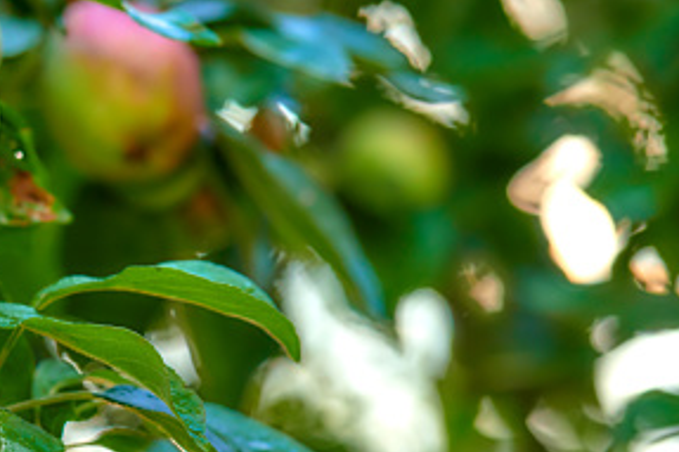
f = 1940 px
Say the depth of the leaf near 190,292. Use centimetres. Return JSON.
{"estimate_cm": 62}
